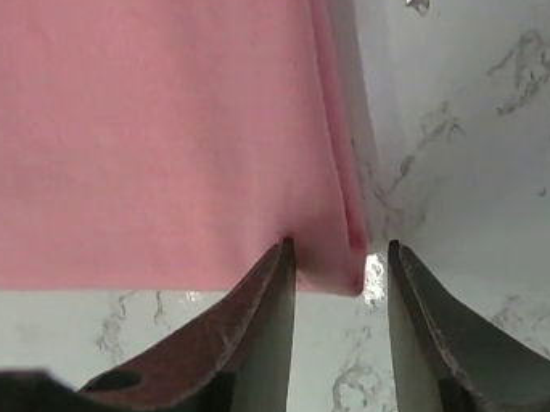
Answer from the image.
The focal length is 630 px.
Input: In this image, how far are the gripper's fingertips from the pink cloth at (87,89)? Give it in meters.
Output: Something like 0.078 m.
